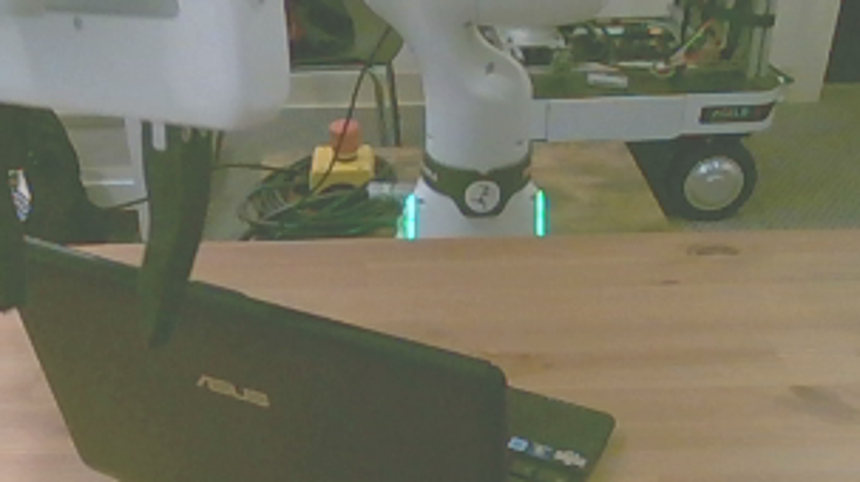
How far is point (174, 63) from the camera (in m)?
0.406
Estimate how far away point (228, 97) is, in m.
0.399
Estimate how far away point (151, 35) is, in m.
0.408
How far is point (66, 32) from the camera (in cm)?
42.7
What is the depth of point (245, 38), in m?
0.391
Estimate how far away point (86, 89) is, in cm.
43.0
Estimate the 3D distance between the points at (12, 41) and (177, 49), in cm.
8.2
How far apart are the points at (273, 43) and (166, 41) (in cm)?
4.0
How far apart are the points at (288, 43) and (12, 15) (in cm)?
11.4
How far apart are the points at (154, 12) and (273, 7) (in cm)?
4.4
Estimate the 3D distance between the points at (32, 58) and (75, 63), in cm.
2.2
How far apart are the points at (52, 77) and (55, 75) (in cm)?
0.2
